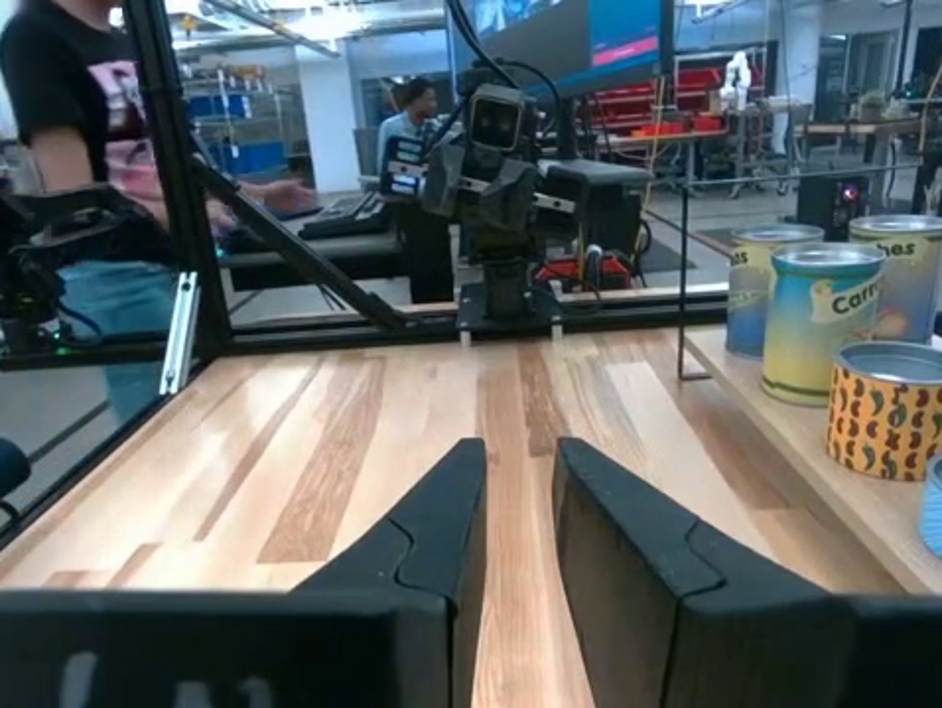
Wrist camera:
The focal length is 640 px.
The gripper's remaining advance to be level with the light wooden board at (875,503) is 0.183 m.
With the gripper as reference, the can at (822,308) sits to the right.
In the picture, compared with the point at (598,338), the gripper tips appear lower.
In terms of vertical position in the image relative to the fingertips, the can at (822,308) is further up.
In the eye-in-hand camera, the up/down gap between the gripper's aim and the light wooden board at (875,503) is 0.126 m down.
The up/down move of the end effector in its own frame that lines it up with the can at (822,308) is 0.056 m down.
